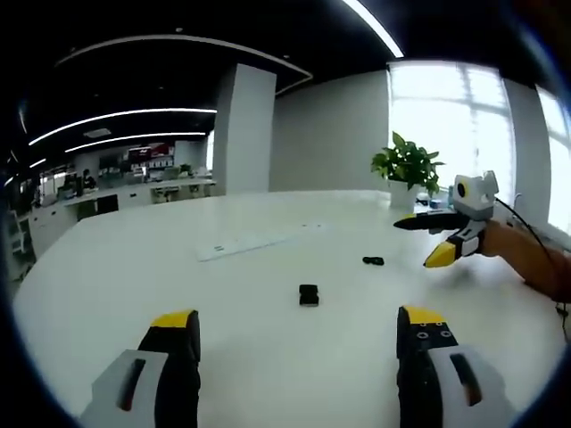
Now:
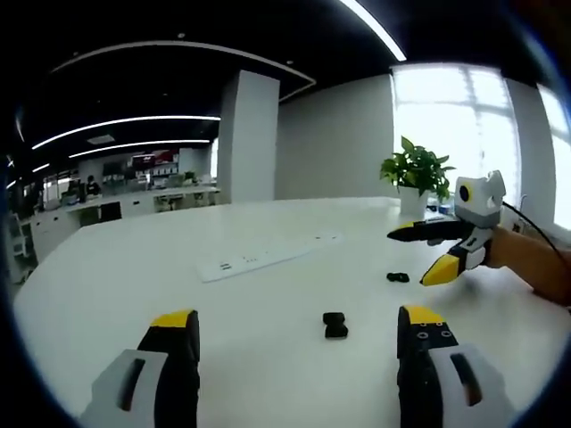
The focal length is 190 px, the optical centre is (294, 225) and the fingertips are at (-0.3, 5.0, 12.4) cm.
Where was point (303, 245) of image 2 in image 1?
[294, 232]
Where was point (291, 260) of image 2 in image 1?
[281, 243]
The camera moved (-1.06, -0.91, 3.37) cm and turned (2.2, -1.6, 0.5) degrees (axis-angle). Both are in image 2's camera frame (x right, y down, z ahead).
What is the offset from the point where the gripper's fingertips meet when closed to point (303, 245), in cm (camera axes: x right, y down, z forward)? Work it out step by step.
Match in image 1: (294, 232)
Lens distortion: small
Without the rotation = (294, 232) rotated by (-2.2, 1.6, -0.5) degrees = (299, 239)
Shift in y = 239 - 245 = -6 px, too small to triangulate
Depth by eye ≈ 35.9 cm
Right of the camera = (x - centre x) × depth / focal length = (303 - 294) × 35.9 / 190 = 1.7 cm
Down from the camera = (y - centre y) × depth / focal length = (245 - 225) × 35.9 / 190 = 3.8 cm
Offset = (right, down, depth) - fingertips = (1.7, 3.8, 35.9) - (-0.3, 5.0, 12.4) = (2.0, -1.2, 23.5) cm
Would the fingertips close on that exact spot? no
